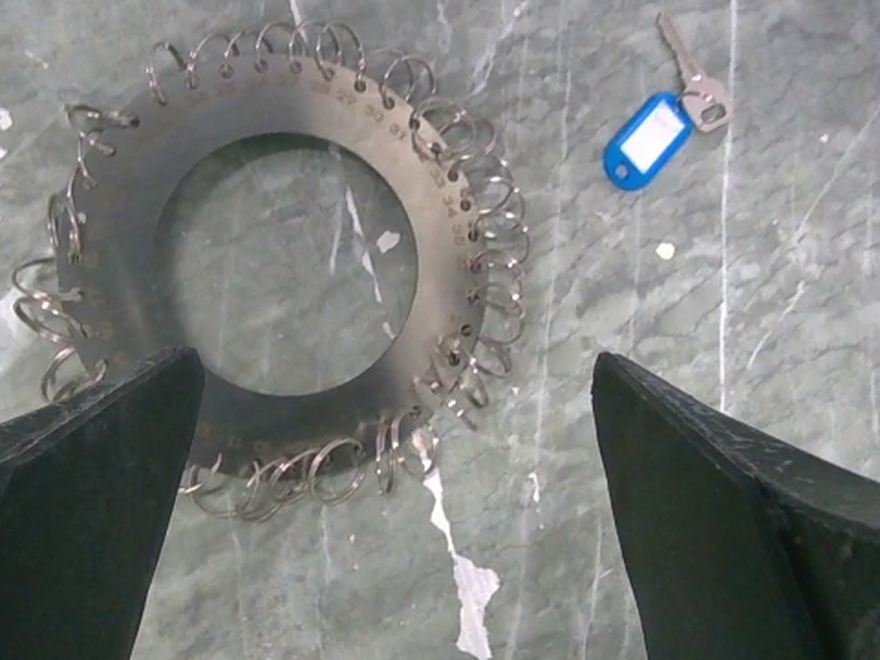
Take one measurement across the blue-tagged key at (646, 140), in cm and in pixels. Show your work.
True size ≈ 2.2 cm
Endpoints: (627, 123), (668, 160)
Apparent size = √((668 - 627)² + (160 - 123)²) = 55 px
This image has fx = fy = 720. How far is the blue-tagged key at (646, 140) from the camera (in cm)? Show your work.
Depth = focal length · true size / apparent size = 720 · 2.2 / 55 = 28.8 cm
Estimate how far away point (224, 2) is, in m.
0.248
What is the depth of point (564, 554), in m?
0.258
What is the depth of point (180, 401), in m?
0.139
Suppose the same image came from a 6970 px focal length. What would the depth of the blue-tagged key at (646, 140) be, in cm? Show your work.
Depth = focal length · true size / apparent size = 6970 · 2.2 / 55 = 278.8 cm
